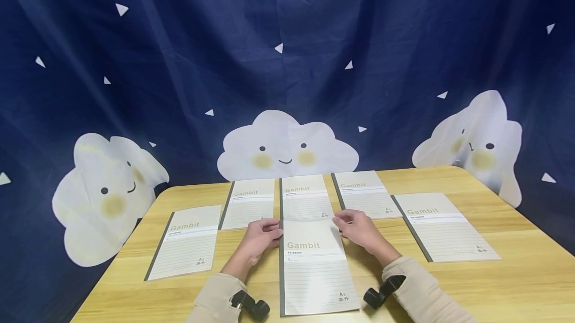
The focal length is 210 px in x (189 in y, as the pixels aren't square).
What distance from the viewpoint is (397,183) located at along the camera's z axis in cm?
63.3

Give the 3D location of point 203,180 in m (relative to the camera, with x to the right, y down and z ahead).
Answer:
(-0.294, 0.073, 0.719)

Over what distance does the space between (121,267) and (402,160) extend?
819mm

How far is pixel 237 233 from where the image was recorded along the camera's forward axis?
0.54m

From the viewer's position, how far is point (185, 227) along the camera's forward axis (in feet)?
1.85

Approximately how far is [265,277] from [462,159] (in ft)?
2.46

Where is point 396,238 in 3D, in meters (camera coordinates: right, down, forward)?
(0.245, 0.200, 0.486)

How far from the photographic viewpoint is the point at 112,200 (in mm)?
522

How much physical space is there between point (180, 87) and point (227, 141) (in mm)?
199

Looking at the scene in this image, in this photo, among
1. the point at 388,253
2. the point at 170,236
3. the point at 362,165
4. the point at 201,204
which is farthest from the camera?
the point at 362,165

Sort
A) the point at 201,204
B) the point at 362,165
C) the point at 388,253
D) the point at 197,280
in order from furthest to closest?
the point at 362,165 → the point at 201,204 → the point at 197,280 → the point at 388,253

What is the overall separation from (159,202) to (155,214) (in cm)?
5.6

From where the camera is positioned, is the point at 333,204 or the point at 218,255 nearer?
the point at 218,255

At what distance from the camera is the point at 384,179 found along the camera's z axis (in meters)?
0.66

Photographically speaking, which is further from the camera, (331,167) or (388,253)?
(331,167)

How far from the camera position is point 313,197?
62.0 cm

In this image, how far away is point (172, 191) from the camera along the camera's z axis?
2.325 ft

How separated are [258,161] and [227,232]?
10.02 inches

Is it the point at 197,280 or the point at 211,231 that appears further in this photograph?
the point at 211,231

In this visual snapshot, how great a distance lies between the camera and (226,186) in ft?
2.30

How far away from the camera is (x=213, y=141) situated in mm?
638

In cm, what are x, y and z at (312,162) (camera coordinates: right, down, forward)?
(7.5, 0.6, 68.6)

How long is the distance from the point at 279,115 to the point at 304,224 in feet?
1.09
